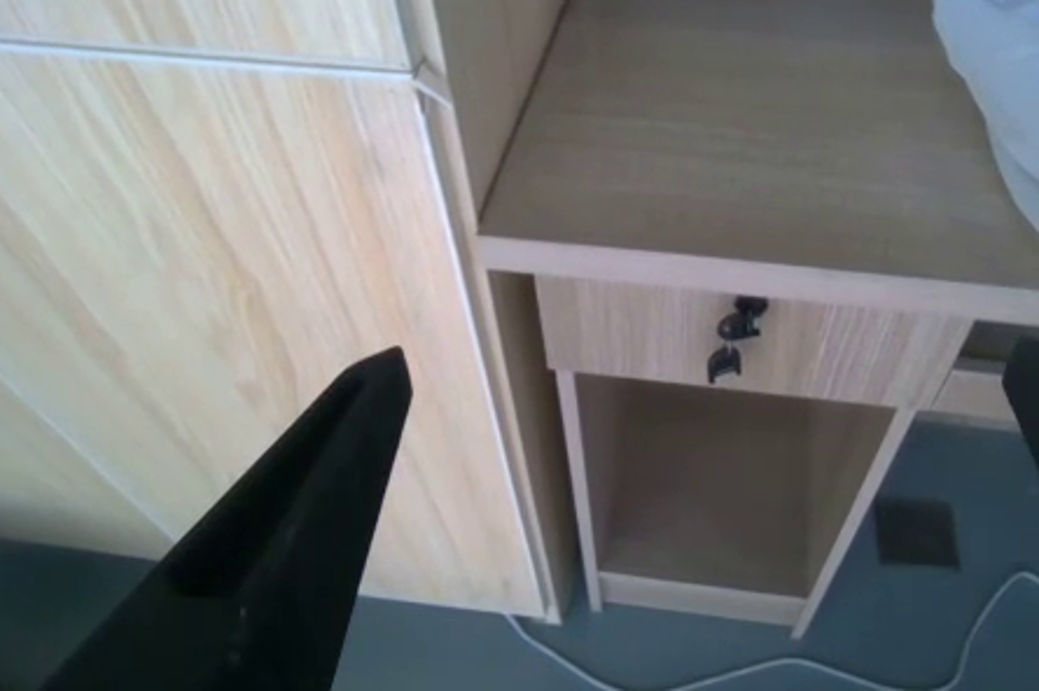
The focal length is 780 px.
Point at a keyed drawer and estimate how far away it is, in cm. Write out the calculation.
Position in the image: (844, 353)
Endpoints: (543, 323), (951, 364)
Size in pixels = √((951 − 543)² + (364 − 323)²) = 410 px
Physical size ≈ 27.5 cm
Depth = focal length × physical size / size in pixels = 780 × 27.5 / 410 = 52.3 cm
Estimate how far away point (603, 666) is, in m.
0.958
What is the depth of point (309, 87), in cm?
37.9
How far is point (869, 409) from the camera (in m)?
0.679
